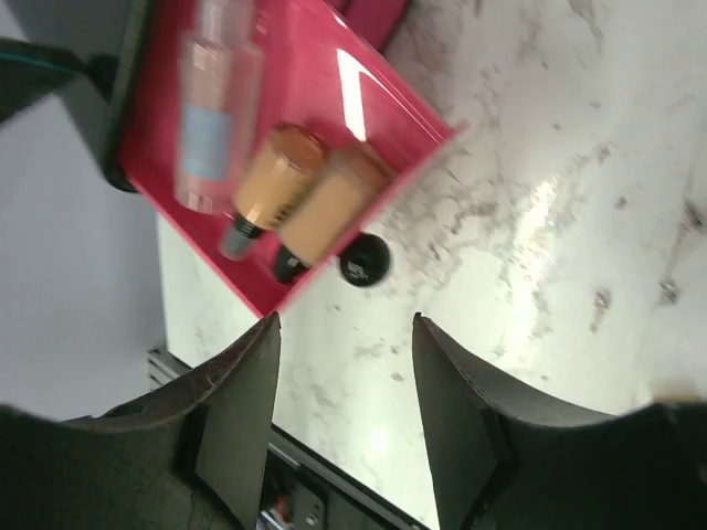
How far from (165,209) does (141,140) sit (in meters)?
0.045

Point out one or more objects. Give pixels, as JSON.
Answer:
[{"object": "clear bluish tube", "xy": [210, 120]}]

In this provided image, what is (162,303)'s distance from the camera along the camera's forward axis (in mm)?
690

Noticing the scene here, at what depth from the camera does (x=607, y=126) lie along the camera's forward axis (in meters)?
0.247

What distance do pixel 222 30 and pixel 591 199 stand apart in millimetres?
229

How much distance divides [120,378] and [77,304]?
155mm

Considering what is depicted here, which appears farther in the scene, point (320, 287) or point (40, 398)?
point (40, 398)

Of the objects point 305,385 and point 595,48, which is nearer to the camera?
point 595,48

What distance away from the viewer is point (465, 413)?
0.081 meters

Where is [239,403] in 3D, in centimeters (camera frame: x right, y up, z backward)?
(-2.4, -3.0, -9.3)

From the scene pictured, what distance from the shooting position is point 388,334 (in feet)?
1.254

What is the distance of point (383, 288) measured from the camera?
375 mm

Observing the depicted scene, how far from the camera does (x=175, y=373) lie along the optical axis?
2.213 feet

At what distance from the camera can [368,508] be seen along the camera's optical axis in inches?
17.53

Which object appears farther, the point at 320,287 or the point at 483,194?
the point at 320,287

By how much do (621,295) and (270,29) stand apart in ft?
0.827

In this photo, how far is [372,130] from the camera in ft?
0.726

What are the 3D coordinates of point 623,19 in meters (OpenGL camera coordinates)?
(0.148, 0.134, -0.232)
